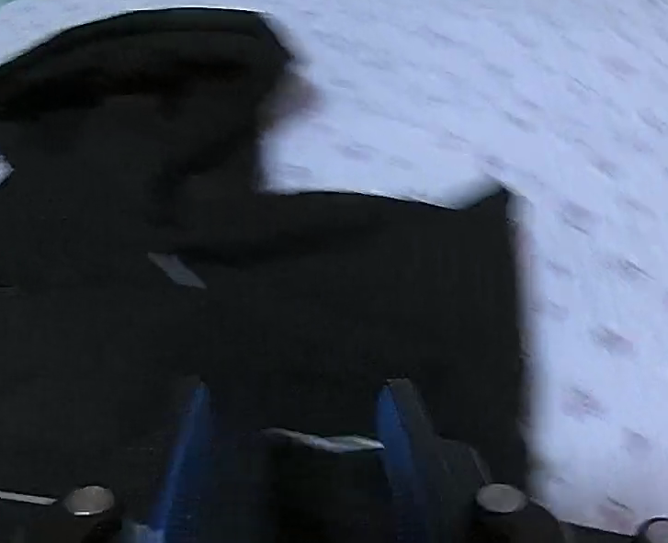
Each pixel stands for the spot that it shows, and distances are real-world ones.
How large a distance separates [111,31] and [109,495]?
1.207 feet

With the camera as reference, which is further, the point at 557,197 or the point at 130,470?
the point at 557,197

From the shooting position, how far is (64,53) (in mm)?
363

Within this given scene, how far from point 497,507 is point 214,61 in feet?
1.085

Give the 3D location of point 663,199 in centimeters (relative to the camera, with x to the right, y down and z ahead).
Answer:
(14.5, -3.0, 21.7)

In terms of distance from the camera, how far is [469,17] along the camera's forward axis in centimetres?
34.9

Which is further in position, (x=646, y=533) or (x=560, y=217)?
(x=560, y=217)

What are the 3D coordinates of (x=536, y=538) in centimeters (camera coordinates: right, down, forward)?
(2.8, 3.6, 6.8)

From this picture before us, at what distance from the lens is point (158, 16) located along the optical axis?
1.137 feet

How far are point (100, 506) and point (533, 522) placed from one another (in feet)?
0.198

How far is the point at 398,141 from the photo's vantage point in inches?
11.19

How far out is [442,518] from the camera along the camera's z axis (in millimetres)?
76

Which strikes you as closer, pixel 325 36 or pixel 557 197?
pixel 557 197

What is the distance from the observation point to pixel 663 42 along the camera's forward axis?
0.938 ft

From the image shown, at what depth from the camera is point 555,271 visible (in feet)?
0.705

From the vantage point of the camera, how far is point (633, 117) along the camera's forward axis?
25.2 cm

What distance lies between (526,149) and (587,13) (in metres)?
0.151
